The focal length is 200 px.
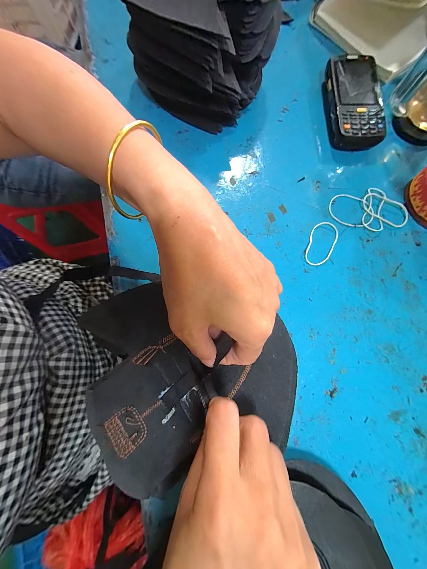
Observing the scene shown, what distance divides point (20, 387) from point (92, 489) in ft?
0.834

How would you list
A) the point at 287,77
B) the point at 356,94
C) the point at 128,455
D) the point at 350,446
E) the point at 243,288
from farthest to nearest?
the point at 287,77 > the point at 356,94 > the point at 350,446 > the point at 128,455 > the point at 243,288

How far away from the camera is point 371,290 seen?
264 millimetres

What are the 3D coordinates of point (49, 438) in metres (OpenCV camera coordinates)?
(-0.173, 0.162, 0.215)

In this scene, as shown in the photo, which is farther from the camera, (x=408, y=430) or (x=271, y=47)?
(x=271, y=47)

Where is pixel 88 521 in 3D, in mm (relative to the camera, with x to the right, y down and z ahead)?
(-268, 511, 441)

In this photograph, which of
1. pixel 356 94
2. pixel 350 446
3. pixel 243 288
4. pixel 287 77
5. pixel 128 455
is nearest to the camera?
pixel 243 288

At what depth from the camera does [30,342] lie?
0.590 feet

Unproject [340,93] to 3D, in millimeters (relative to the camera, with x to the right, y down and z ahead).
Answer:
(189, -284, 304)

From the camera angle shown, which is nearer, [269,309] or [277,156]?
[269,309]

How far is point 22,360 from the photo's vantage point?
0.567 ft

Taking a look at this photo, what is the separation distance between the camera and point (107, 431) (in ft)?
0.522

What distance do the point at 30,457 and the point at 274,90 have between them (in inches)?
21.77

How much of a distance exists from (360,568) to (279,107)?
55.0cm

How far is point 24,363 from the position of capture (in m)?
0.174

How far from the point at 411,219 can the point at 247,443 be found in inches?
13.96

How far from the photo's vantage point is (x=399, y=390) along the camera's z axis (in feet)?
0.785

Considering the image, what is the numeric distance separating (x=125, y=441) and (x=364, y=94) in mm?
508

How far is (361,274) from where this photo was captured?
0.879 feet

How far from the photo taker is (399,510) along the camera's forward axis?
214mm

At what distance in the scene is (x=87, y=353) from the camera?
27.8cm

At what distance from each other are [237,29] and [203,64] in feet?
0.208

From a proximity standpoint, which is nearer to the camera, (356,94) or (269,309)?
(269,309)
